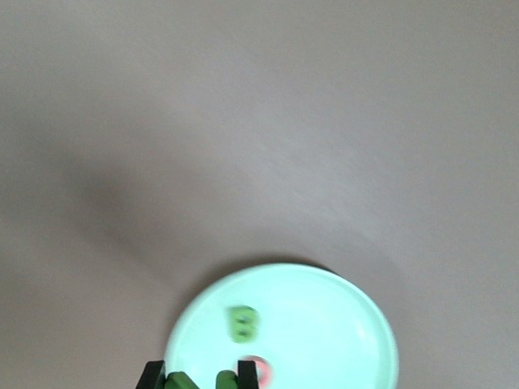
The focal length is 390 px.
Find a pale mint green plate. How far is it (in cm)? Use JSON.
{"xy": [324, 338], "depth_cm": 34.8}
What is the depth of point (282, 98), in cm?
30.8
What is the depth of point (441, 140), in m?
0.315
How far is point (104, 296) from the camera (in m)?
0.343
